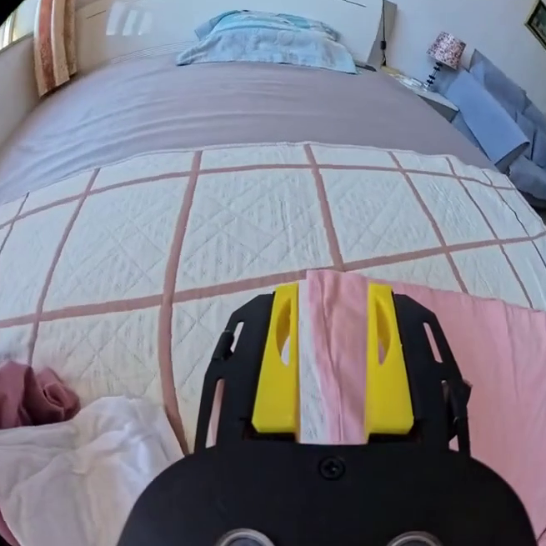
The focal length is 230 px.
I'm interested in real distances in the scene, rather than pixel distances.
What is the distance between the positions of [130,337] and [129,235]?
116mm

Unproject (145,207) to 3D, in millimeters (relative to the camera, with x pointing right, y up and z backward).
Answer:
(-158, 79, -264)

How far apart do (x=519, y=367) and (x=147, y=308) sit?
0.440 m

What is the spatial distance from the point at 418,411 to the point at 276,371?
0.048 metres

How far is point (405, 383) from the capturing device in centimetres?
6.2

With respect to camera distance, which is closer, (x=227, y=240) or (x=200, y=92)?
(x=227, y=240)

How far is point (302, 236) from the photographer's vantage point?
254 mm

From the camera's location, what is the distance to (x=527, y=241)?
30.6 cm

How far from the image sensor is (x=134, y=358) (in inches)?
6.96

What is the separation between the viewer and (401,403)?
57mm

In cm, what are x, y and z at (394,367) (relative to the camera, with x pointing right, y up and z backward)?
(4.0, -3.2, -6.8)

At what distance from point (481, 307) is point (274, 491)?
0.321 meters

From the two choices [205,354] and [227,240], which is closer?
[205,354]

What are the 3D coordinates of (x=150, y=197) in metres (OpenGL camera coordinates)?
(-0.157, 0.094, -0.272)

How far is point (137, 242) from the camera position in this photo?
237 mm

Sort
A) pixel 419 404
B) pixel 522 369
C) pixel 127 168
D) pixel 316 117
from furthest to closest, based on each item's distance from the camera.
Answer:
pixel 316 117 > pixel 127 168 > pixel 522 369 > pixel 419 404

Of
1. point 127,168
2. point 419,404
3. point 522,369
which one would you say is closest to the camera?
point 419,404

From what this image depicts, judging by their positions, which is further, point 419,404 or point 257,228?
point 257,228

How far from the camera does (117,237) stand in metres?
0.239

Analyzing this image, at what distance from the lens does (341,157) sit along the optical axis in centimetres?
34.9

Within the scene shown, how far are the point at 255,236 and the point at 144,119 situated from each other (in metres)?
0.415

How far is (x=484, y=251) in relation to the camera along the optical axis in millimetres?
273

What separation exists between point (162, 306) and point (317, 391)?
6.04 inches
